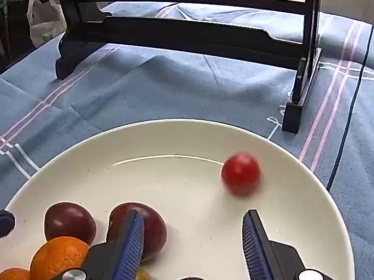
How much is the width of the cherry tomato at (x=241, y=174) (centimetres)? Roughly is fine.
Around 3 cm across.

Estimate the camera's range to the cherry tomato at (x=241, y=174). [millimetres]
The depth is 225 mm.

